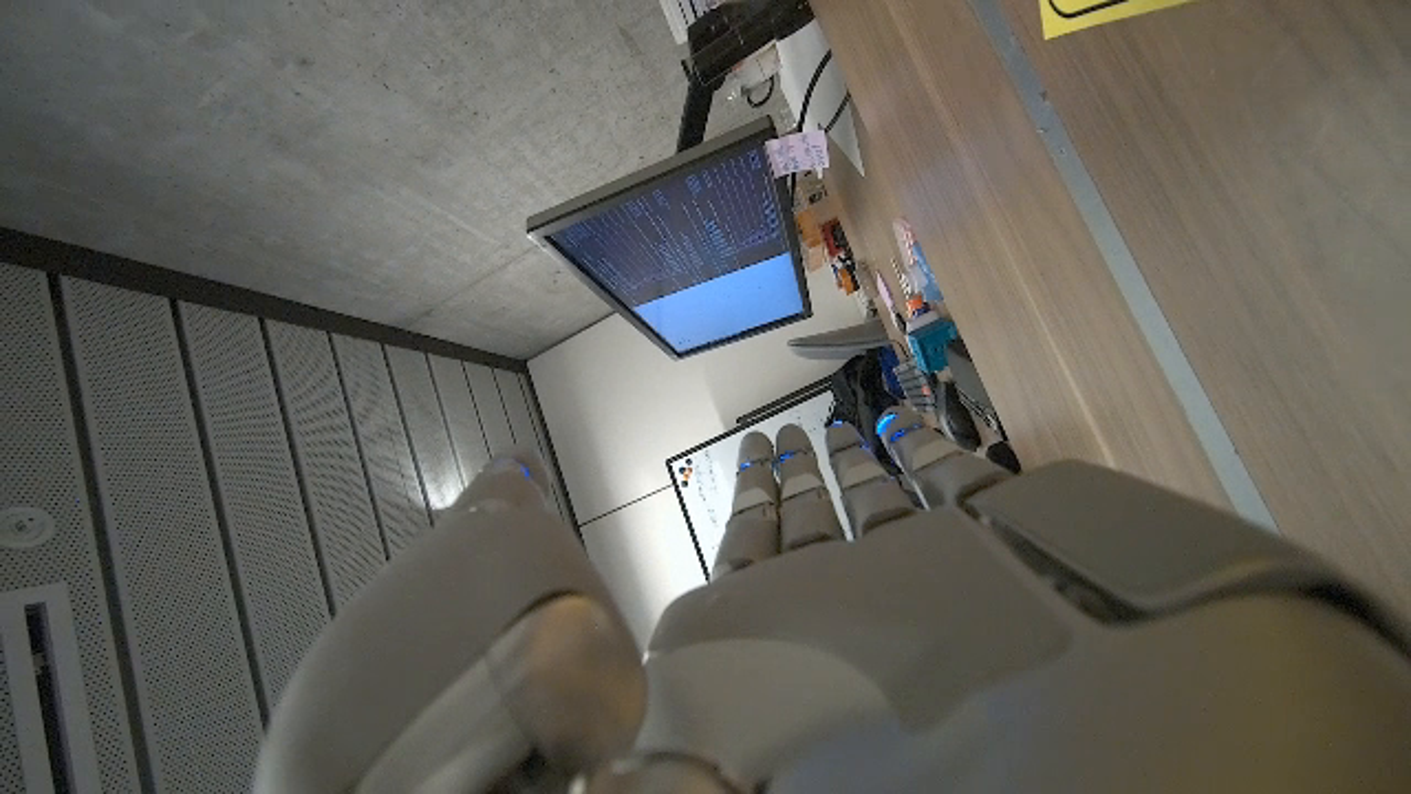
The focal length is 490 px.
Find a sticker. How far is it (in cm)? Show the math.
Location: (796, 153)
Endpoints: (767, 158), (828, 147)
Span in the image = sqrt((828 - 767)^2 + (158 - 147)^2) = 62 px
Actual span ≈ 8.1 cm
Distance = focal length * actual span / span in the image = 490 * 8.1 / 62 = 64.0 cm
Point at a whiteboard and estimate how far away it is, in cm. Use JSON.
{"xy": [702, 488], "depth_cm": 212.0}
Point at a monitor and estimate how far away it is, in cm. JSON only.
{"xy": [677, 239], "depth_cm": 80.5}
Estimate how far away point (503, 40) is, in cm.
108.5
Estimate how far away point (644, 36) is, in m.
1.206
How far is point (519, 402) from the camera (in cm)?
247.4
